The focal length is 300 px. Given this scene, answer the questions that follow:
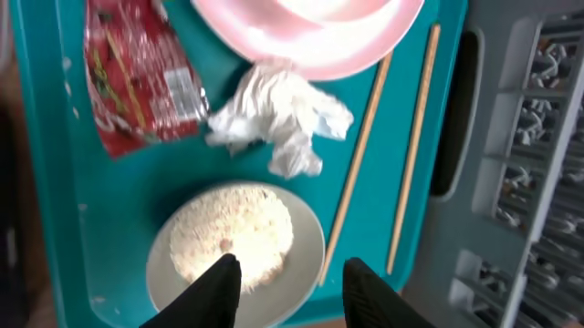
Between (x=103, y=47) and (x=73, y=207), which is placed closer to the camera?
(x=103, y=47)

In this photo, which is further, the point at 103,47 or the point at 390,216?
the point at 390,216

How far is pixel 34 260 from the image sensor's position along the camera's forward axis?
0.199 metres

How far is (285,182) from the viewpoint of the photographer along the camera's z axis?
0.247 meters

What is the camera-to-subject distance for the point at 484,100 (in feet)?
0.801

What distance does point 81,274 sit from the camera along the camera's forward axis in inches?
8.22

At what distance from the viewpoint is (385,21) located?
0.720 ft

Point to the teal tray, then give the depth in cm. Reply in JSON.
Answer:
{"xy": [55, 200], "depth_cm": 18.4}

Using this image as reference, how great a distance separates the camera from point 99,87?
172 millimetres

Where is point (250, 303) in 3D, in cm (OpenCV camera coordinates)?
(-3.5, 11.3, 24.0)

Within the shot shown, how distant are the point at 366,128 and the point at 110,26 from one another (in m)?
0.195

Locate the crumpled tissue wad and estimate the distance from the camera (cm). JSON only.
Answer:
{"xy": [277, 123], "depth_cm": 16.8}

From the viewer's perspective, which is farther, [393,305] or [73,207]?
[73,207]

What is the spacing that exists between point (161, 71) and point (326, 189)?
0.519 ft

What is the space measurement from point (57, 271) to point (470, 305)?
0.328 m

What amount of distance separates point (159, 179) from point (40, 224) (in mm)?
79

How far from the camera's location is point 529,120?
218 millimetres

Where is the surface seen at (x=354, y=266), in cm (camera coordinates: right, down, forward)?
(1.7, 2.9, 8.4)

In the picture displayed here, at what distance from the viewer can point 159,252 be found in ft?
0.678
